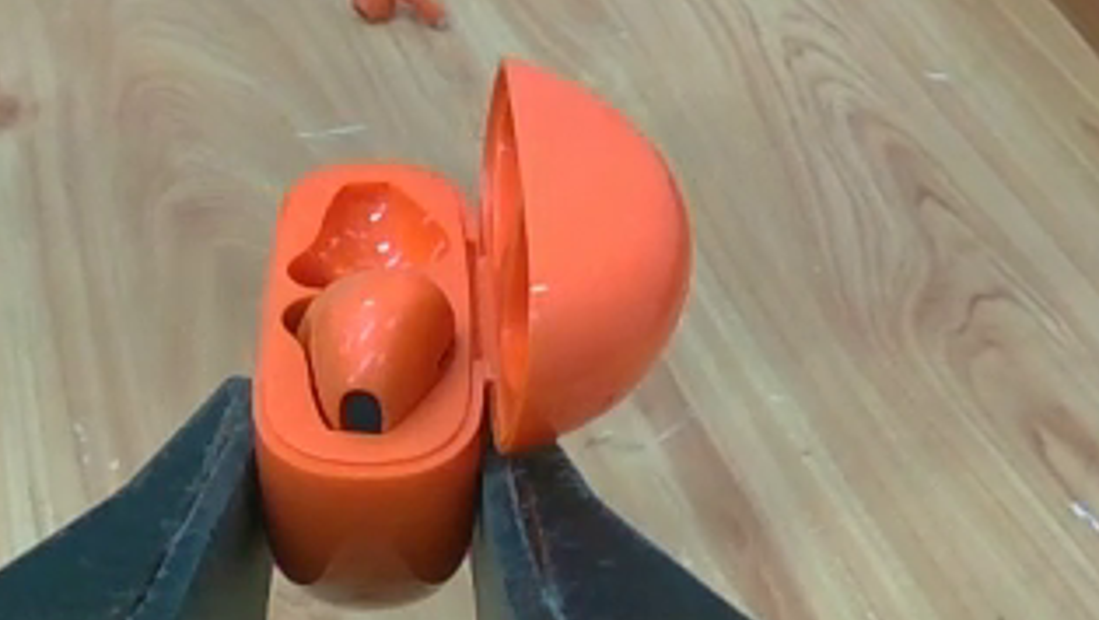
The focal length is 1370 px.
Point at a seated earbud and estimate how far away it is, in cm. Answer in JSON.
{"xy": [379, 327], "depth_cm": 11.9}
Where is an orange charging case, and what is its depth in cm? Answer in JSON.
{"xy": [565, 274], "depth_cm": 11.2}
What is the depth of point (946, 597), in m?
0.33
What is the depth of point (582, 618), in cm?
8.4
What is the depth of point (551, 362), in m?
0.11
